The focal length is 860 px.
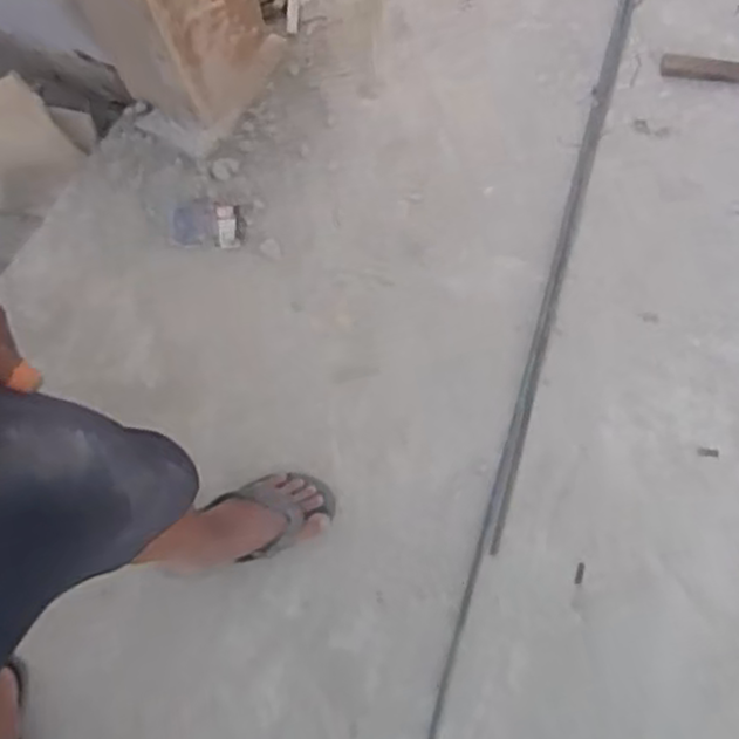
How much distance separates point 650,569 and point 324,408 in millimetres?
549

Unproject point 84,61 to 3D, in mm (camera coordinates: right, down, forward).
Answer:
(-551, -605, 1649)

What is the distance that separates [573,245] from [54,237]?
0.90 metres

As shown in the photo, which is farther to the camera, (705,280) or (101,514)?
(705,280)

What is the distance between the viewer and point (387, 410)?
137.3 cm

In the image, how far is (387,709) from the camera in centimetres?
125.9

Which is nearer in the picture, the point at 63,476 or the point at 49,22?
the point at 63,476

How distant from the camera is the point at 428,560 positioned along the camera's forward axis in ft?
4.26

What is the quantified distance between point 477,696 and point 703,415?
0.54m

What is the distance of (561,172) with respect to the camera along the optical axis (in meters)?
1.45

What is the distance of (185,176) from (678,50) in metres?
0.95

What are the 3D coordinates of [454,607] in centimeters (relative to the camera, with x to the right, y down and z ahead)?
(12.7, 33.4, 128.2)

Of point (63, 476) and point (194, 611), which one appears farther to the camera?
point (194, 611)

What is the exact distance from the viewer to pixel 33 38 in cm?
167.5

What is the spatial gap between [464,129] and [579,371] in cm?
48.4

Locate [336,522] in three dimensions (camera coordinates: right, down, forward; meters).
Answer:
(-0.045, 0.221, 1.329)

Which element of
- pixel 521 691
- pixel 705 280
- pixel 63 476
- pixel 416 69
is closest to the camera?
pixel 63 476

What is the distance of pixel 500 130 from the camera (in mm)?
1484

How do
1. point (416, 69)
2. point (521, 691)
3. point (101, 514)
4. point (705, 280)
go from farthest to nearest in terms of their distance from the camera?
point (416, 69)
point (705, 280)
point (521, 691)
point (101, 514)

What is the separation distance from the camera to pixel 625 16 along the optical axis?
5.063 ft

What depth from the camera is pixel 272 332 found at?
1.43 m

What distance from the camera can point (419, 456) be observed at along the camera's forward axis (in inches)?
52.85

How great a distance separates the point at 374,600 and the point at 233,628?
0.20m
